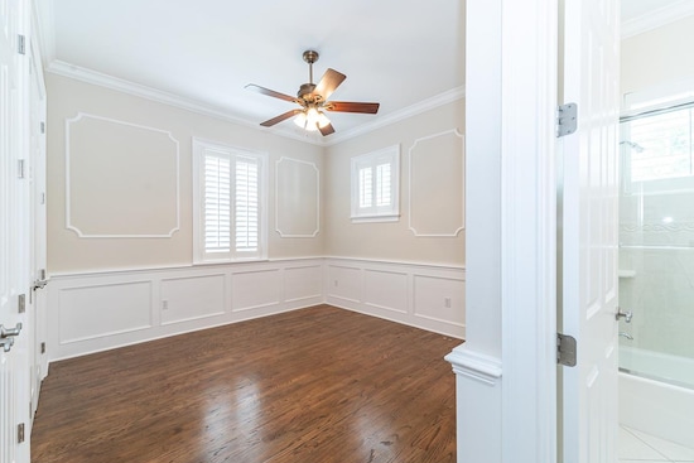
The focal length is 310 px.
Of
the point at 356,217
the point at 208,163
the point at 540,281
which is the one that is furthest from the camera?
the point at 356,217

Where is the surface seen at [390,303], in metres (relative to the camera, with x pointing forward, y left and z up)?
(4.28, -0.58, -1.00)

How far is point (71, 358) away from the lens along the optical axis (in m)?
2.76

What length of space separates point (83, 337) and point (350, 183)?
12.3 ft

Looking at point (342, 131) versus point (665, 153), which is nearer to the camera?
point (665, 153)

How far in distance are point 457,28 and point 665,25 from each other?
1317 millimetres

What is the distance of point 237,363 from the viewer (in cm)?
280

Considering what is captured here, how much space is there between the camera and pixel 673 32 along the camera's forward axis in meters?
2.24

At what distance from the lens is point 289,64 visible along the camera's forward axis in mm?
2963

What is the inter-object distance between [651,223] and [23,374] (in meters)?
3.84

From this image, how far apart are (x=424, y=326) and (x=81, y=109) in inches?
174

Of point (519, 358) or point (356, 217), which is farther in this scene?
point (356, 217)

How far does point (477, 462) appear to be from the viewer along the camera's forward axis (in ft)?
2.90

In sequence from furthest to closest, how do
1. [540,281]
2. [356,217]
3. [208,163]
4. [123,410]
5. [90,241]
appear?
[356,217], [208,163], [90,241], [123,410], [540,281]

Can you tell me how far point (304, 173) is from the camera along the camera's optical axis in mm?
4993

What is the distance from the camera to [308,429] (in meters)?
1.88

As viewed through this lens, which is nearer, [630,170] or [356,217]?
[630,170]

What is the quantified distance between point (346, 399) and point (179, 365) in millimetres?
1614

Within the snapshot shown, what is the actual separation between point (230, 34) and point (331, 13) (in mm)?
843

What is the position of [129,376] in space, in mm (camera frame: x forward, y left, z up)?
(2486, 1857, -1236)

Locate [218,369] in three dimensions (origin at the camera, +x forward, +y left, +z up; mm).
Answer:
(2681, 1162, -1241)

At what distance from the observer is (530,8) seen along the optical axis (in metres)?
0.82

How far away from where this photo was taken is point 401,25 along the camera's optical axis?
2495 millimetres
